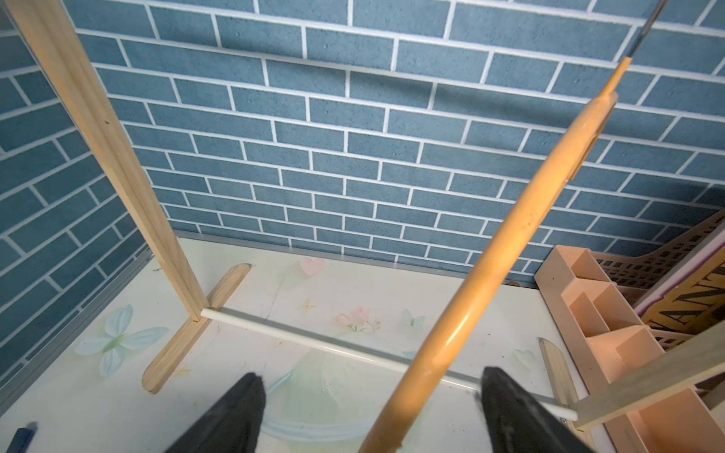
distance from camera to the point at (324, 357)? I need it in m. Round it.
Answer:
Looks like 0.42 meters.
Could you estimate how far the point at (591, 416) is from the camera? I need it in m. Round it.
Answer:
Roughly 0.35 meters.
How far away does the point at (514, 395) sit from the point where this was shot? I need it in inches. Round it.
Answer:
3 inches from the camera.
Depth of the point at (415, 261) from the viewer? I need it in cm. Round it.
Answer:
Roughly 60 centimeters from the viewpoint.
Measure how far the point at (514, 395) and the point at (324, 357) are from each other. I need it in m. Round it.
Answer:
About 0.39 meters apart.
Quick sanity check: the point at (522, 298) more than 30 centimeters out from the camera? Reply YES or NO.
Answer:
YES.
